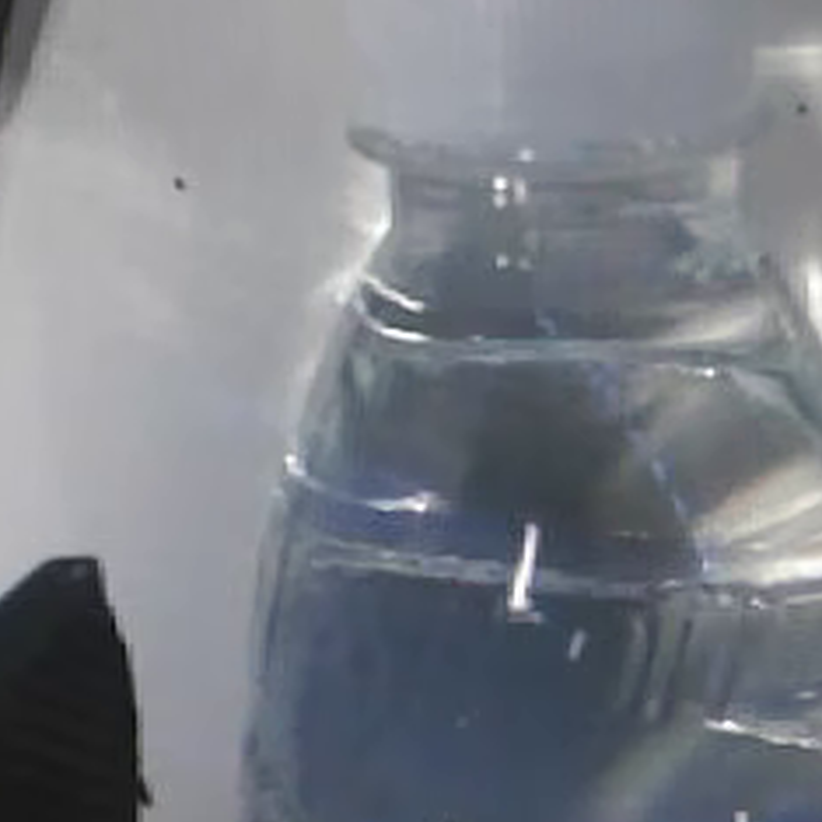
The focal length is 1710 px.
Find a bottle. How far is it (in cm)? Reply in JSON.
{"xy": [589, 746], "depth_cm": 16.0}
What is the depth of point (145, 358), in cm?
17.1
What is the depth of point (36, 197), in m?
0.166
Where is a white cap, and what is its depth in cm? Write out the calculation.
Location: (536, 12)
Edges: (351, 15), (753, 15)
Apparent size = 753 - 351 = 402 px
Actual size ≈ 3.8 cm
Distance = focal length × actual size / apparent size = 1710 × 3.8 / 402 = 16.2 cm
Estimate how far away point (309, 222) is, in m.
0.167
